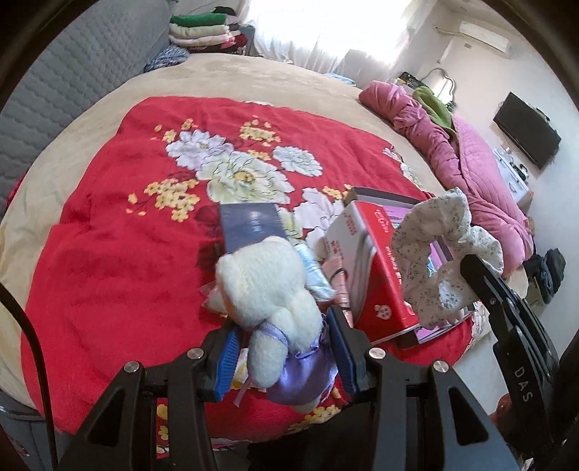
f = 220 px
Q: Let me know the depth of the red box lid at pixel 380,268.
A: The depth is 24 cm.
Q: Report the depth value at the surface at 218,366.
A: Roughly 7 cm from the viewpoint.
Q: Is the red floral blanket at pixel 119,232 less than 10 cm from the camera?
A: No
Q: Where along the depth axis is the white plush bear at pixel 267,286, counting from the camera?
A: 9 cm, roughly.
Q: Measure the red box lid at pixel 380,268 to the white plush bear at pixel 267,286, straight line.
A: Straight line: 18 cm.
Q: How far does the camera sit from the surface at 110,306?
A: Maybe 19 cm.
